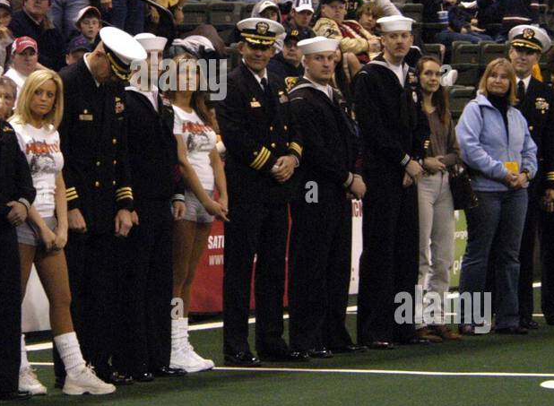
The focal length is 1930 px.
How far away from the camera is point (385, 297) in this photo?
578 inches

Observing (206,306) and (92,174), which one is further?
(206,306)

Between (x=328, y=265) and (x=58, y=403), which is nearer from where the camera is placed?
(x=58, y=403)

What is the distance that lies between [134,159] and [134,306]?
1.00 meters

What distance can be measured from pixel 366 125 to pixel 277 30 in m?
1.19

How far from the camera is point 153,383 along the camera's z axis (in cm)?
1293

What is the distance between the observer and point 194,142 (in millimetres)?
13553

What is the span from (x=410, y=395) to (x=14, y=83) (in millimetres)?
3669

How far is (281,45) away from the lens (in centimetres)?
1801

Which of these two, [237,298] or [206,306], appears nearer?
[237,298]

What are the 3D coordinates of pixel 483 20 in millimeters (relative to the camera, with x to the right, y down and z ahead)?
(2436, -2158, 22894)

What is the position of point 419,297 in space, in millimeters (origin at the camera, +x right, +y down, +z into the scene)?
(1101, 725, 15051)

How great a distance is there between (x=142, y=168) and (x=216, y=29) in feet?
22.3

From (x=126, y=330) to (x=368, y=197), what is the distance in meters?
2.54

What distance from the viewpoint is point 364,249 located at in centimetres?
1478

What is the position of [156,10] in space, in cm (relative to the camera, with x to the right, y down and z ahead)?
(-111, -178, 1780)

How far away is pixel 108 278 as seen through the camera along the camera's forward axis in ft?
42.0

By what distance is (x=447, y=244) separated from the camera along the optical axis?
15178 mm

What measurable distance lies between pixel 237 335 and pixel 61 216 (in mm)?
1991

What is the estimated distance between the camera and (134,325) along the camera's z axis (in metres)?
12.9

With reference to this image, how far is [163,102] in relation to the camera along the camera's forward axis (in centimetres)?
1326
